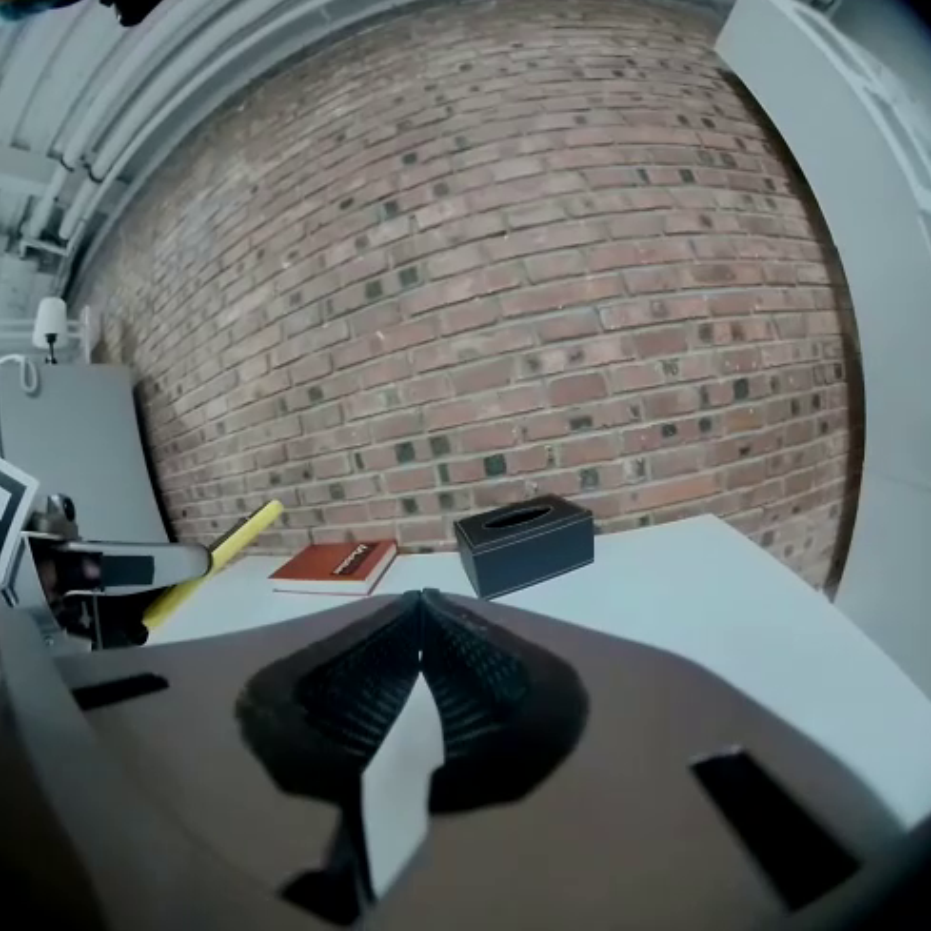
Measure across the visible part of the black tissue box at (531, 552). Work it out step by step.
Physical size ≈ 13.2 cm
Edge pixels: (516, 502), (540, 581)
Size in the image = √((540 - 516)² + (581 - 502)²) = 83 px
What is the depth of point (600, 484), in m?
0.490
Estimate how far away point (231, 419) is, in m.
0.696
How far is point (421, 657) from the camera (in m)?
0.102
